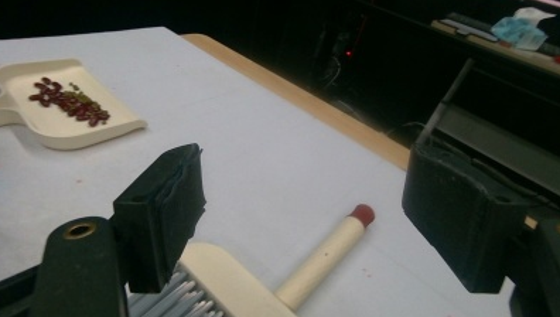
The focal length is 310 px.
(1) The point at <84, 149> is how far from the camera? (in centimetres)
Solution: About 31 cm.
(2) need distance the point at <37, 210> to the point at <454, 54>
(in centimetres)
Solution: About 169 cm.
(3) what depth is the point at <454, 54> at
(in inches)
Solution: About 58 in.
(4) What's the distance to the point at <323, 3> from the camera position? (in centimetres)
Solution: About 150 cm.
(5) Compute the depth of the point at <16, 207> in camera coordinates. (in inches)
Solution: About 10 in.
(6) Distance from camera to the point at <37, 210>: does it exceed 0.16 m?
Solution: Yes.
